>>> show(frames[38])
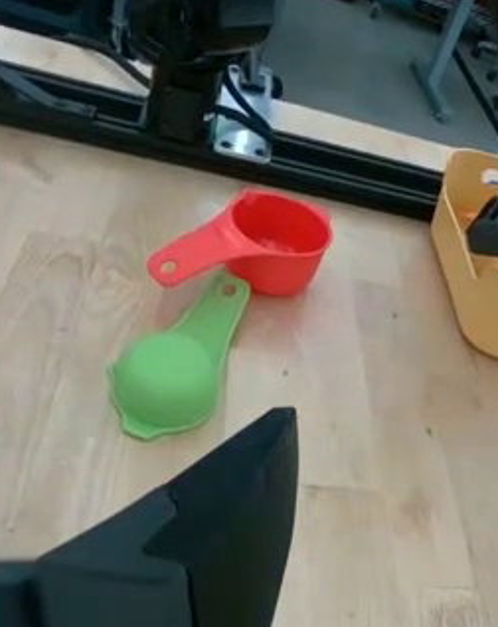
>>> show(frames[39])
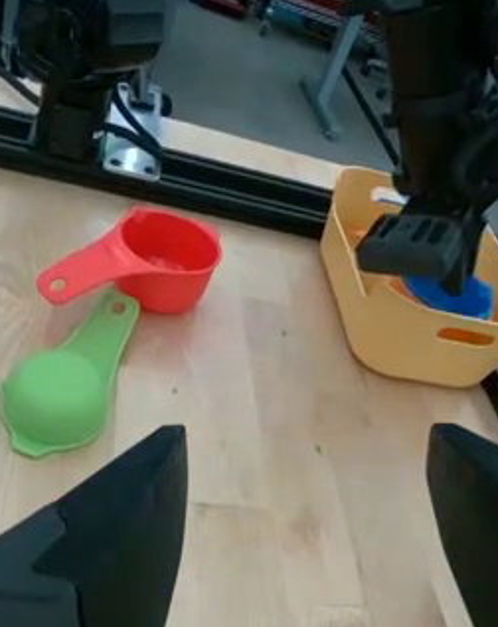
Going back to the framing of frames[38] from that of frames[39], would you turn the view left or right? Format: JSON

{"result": "left"}

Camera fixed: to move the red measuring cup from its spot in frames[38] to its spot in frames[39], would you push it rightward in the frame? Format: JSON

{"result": "no"}

